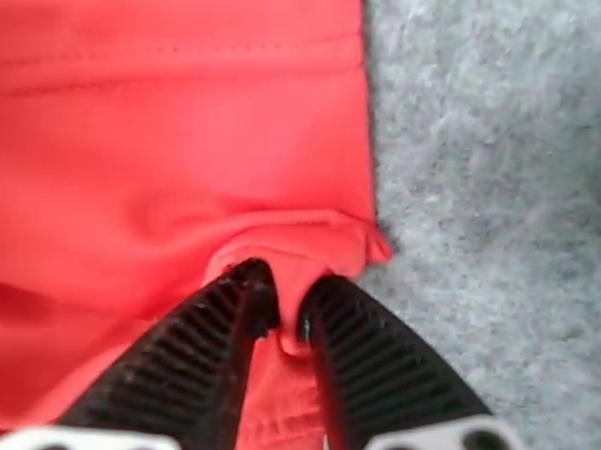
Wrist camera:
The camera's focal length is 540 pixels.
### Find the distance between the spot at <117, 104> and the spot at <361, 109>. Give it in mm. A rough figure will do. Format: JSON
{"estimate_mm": 47}

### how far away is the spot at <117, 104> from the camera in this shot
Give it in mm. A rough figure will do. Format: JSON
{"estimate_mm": 106}

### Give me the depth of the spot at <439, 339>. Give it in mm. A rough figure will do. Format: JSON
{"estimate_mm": 136}

